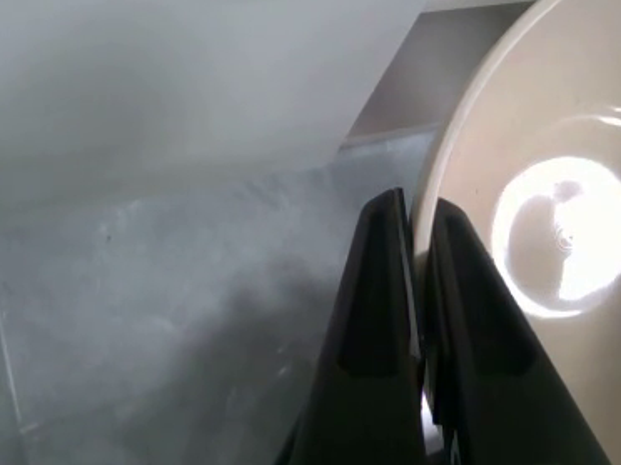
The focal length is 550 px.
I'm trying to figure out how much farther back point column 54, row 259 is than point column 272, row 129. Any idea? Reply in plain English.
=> From the camera, point column 54, row 259 is more distant than point column 272, row 129 by 18.5 cm.
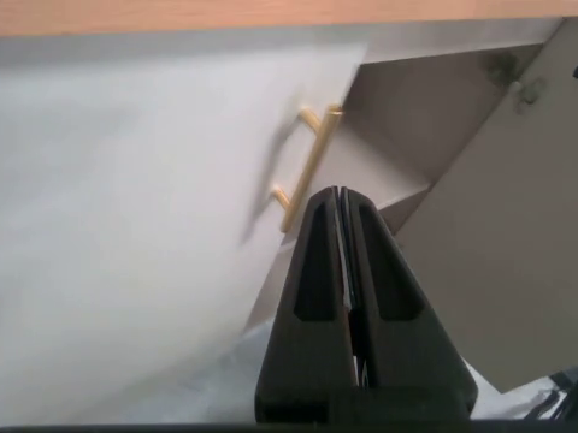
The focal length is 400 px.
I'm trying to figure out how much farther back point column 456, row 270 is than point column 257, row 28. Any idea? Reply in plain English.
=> From the camera, point column 456, row 270 is more distant than point column 257, row 28 by 58.0 cm.
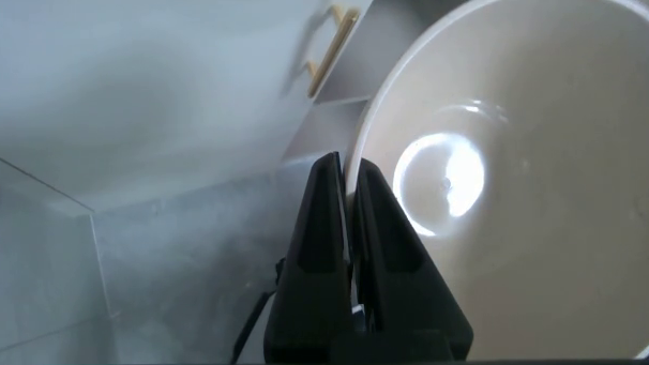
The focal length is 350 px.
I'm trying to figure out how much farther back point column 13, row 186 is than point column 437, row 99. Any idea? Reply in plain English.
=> From the camera, point column 13, row 186 is more distant than point column 437, row 99 by 27.7 cm.
